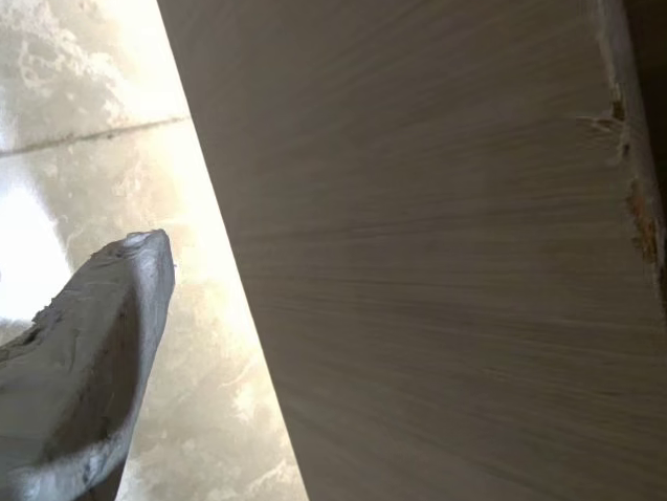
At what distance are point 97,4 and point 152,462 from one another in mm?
353

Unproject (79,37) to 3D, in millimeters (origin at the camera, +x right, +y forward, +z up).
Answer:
(-188, 531, 158)

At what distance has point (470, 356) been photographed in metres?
0.172

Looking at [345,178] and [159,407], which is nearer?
[345,178]

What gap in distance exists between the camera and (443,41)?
0.480ft

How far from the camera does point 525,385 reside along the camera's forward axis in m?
0.156

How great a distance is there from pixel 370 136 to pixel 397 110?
0.017m

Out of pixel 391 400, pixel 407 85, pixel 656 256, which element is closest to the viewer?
pixel 656 256

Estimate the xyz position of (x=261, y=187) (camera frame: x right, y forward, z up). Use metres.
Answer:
(-0.028, 0.270, 0.024)

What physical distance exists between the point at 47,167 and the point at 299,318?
0.319m

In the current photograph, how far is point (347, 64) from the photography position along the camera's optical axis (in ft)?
0.604

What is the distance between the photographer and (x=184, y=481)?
1.796 ft

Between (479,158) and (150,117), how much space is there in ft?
1.464

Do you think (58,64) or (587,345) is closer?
(587,345)

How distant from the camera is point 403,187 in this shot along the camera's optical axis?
176 mm

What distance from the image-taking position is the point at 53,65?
0.523m

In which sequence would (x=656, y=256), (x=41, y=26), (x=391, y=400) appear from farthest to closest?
(x=41, y=26) > (x=391, y=400) > (x=656, y=256)

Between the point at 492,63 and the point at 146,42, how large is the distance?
46.8 cm

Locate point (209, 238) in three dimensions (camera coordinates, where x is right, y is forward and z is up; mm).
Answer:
(-100, 566, 9)

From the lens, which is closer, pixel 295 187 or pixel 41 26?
pixel 295 187

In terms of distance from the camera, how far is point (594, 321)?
0.130m

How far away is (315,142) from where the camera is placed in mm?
215

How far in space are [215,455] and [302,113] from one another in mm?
411
